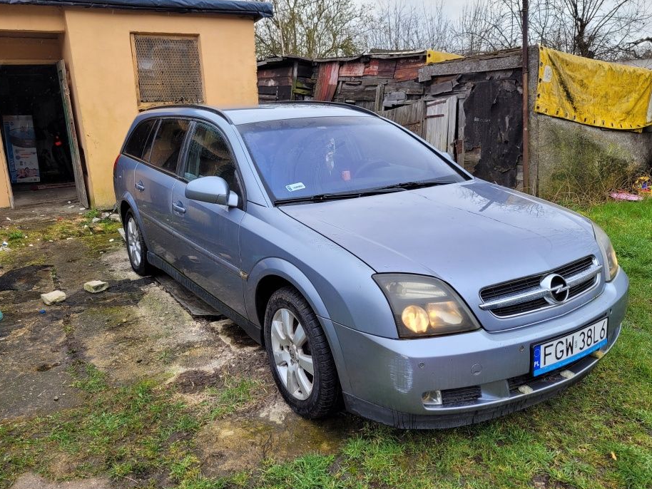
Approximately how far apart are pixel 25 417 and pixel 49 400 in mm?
184

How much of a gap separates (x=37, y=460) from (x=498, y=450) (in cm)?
219

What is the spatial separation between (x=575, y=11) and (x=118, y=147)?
16.1 metres

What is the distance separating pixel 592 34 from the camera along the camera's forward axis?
17397 millimetres

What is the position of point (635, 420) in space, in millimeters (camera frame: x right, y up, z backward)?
(1550, -879, -2615)

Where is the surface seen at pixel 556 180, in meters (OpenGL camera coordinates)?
(3.56, 0.99, -8.07)

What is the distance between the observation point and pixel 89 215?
8.39 m

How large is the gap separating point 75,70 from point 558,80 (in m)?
7.47

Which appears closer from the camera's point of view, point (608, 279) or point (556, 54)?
point (608, 279)

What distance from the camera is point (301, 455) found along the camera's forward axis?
247cm

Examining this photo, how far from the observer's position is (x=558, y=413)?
267 cm

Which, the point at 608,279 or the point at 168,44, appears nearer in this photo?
the point at 608,279

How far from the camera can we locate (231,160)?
3336mm

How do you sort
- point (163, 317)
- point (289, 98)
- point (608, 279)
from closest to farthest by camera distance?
point (608, 279)
point (163, 317)
point (289, 98)

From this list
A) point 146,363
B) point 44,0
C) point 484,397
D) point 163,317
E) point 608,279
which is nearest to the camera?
point 484,397

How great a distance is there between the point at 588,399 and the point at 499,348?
101 centimetres

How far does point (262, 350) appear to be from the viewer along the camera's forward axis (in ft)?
11.7

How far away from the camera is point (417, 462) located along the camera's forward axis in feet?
7.78

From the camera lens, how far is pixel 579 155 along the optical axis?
8.24 metres

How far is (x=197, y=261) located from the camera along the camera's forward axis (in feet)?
12.1

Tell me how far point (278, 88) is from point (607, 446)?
39.7 feet

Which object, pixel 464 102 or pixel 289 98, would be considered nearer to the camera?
pixel 464 102

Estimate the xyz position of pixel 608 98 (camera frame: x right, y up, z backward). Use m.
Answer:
(4.74, 2.46, -8.73)
